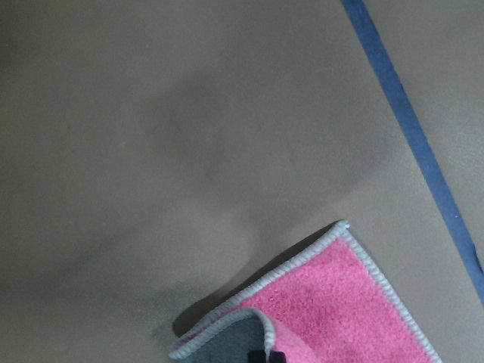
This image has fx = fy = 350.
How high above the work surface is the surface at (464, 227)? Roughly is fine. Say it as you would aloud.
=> zero centimetres
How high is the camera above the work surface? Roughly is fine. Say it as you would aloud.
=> nineteen centimetres
